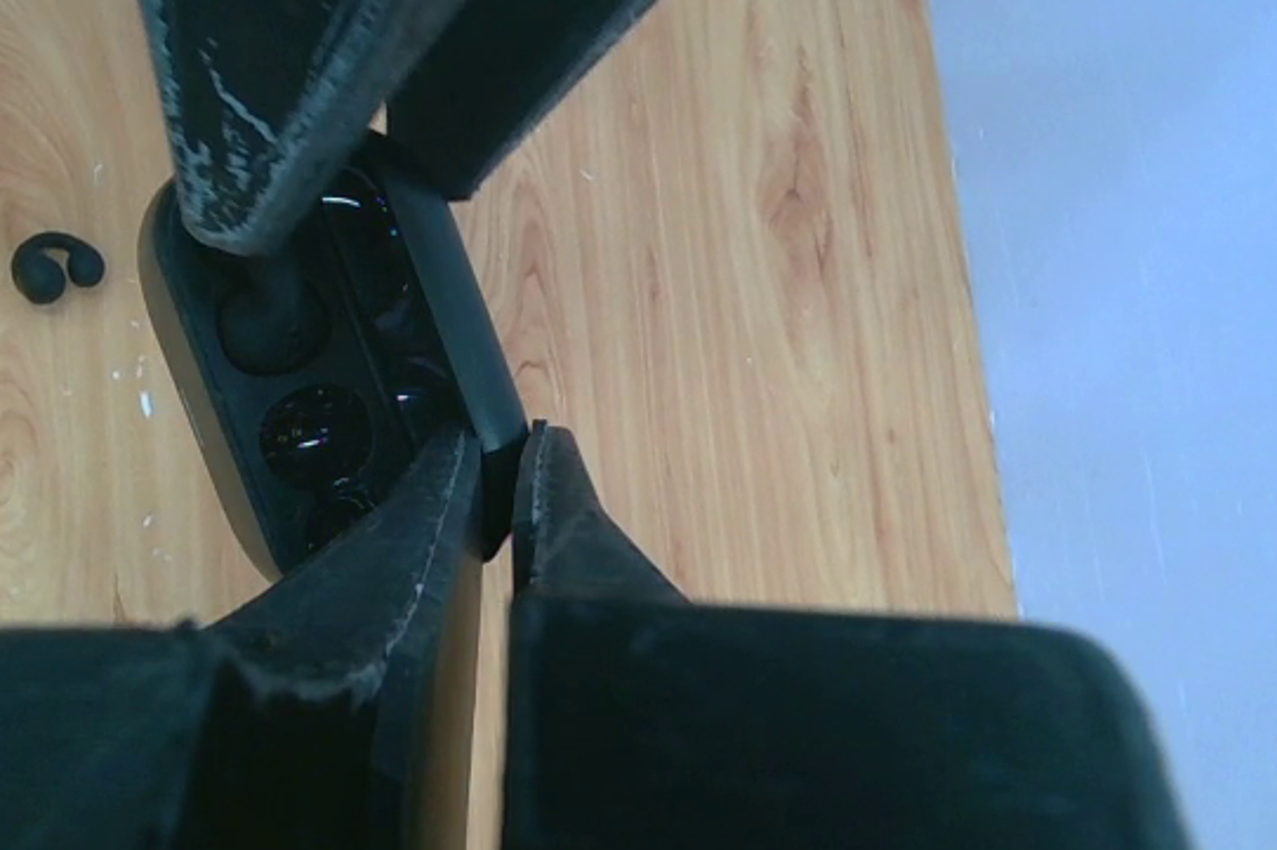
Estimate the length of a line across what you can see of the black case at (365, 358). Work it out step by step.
Actual size ≈ 4.4 cm
Edge pixels: (192, 420), (489, 314)
Size in pixels = √((489 - 192)² + (420 - 314)²) = 315 px
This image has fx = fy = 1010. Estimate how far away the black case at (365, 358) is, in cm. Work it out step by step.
Distance = focal length × actual size / size in pixels = 1010 × 4.4 / 315 = 14.1 cm
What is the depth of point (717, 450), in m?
0.480
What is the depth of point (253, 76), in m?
0.102
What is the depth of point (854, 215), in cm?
56.9
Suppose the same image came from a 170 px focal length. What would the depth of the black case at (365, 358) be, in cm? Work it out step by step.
Distance = focal length × actual size / size in pixels = 170 × 4.4 / 315 = 2.4 cm
